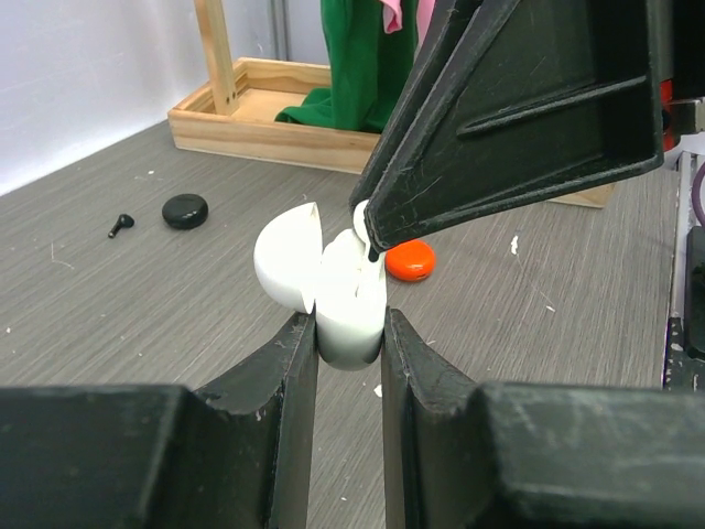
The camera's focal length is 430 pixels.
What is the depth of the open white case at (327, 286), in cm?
12.7
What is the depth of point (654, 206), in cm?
52.3
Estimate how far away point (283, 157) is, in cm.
57.1
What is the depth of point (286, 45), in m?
0.861
